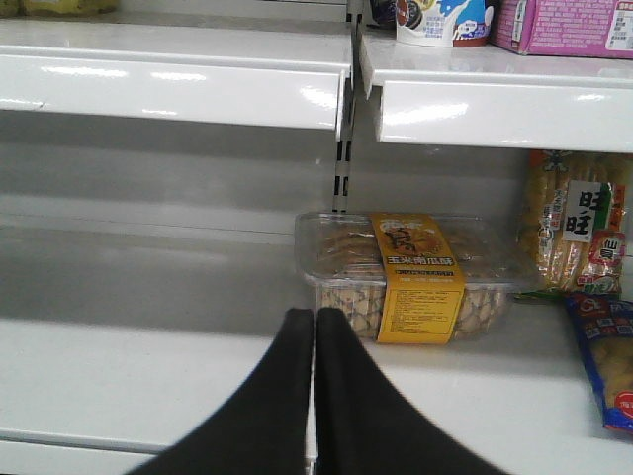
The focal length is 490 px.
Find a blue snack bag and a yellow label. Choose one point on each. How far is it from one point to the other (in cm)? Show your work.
Blue snack bag: at (603, 321), depth: about 50.5 cm
Yellow label: at (425, 277), depth: about 45.5 cm
Difference in the image plane: about 20.0 cm
Depth difference = 50.5 - 45.5 = 5.0 cm
Distance = sqrt(difference in the image plane^2 + depth difference^2) = sqrt(20.0^2 + 5.0^2) = 20.6 cm
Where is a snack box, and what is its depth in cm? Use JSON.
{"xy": [339, 259], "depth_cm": 49.1}
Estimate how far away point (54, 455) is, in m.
0.388
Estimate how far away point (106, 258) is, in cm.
64.7
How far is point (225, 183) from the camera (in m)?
0.666
